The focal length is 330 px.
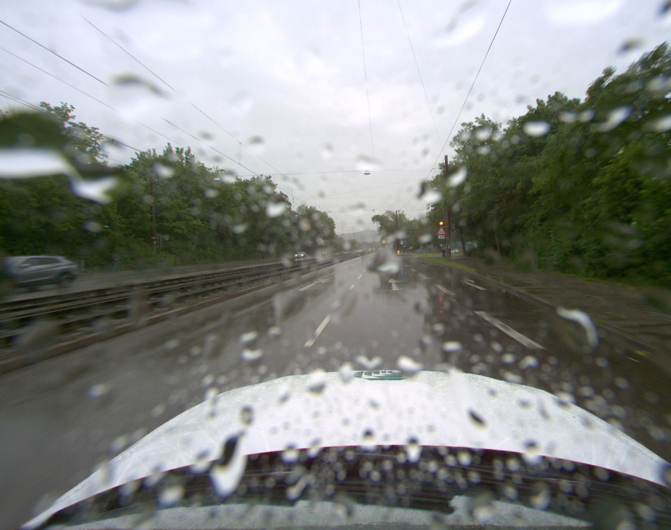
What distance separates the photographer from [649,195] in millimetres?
8702

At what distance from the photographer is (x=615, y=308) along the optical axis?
6881 mm

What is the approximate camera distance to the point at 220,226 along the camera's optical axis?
5583cm

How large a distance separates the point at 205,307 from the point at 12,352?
13.0 feet

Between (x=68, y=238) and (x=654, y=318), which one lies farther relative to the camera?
(x=68, y=238)

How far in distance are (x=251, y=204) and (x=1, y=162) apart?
35385 mm

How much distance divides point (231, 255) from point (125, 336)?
5329 cm

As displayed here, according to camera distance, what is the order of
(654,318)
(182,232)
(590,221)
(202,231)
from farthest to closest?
1. (202,231)
2. (182,232)
3. (590,221)
4. (654,318)

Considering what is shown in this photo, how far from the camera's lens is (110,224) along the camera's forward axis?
31.9 metres

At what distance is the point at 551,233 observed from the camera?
17.7 m

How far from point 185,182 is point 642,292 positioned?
53.4 m

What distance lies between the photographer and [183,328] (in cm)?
717

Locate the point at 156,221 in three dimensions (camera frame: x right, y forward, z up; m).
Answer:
(-22.04, 43.89, 5.58)

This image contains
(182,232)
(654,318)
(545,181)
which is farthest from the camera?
(182,232)

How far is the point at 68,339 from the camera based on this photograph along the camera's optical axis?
250 inches

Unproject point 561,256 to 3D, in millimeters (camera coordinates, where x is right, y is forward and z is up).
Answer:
(11432, 15150, 438)

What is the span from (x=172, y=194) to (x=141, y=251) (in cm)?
1358

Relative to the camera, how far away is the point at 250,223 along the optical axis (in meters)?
65.4

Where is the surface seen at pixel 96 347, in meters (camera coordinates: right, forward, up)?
(-3.82, 5.94, -1.31)

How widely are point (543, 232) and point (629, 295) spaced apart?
36.6 ft

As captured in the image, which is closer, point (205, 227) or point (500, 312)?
point (500, 312)

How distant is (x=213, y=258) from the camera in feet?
171

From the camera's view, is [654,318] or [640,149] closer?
[654,318]
